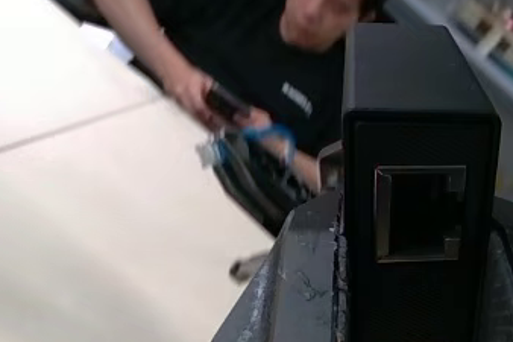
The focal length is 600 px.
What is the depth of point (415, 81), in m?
0.086
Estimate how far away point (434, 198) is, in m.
0.080
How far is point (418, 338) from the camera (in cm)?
8.7
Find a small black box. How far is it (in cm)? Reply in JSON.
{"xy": [422, 125], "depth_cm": 7.7}
